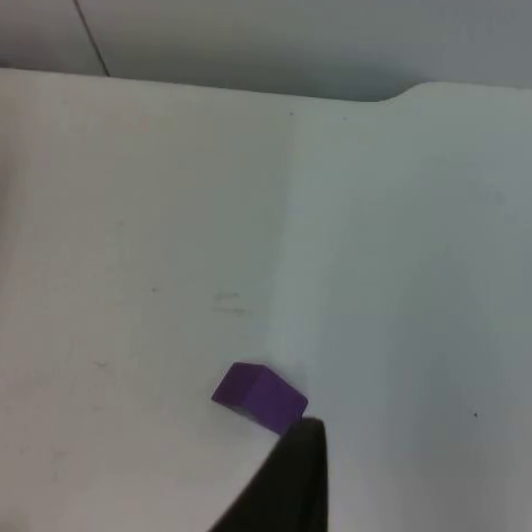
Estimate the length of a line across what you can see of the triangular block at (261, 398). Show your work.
Physical span ≈ 3.2 cm
Edge pixels: (250, 419), (275, 372)
Span in pixels = √((275 - 250)² + (419 - 372)²) = 53 px
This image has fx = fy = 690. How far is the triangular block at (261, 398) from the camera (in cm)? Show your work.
Distance from the camera = focal length · physical span / span in pixels = 690 · 3.2 / 53 = 41.7 cm
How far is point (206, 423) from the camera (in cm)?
44.3
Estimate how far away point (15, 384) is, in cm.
45.6
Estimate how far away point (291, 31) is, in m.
0.547
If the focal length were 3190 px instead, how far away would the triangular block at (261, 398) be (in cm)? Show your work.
Distance from the camera = focal length · physical span / span in pixels = 3190 · 3.2 / 53 = 192.6 cm
